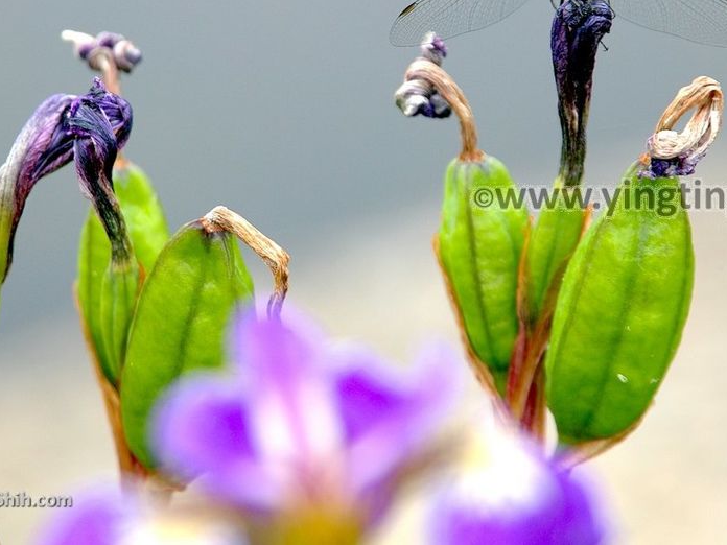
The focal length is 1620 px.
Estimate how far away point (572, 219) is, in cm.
26.8
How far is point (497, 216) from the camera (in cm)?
27.2
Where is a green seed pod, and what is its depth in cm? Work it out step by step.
Position in the image: (620, 312)
Edge pixels: (581, 443), (659, 180)
Apparent size = √((659 - 581)² + (443 - 180)²) = 274 px
Actual size ≈ 4.3 cm
Depth = focal length · actual size / apparent size = 1620 · 4.3 / 274 = 25.4 cm
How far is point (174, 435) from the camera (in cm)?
17.8
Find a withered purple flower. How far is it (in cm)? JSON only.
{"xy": [43, 158], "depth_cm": 25.2}
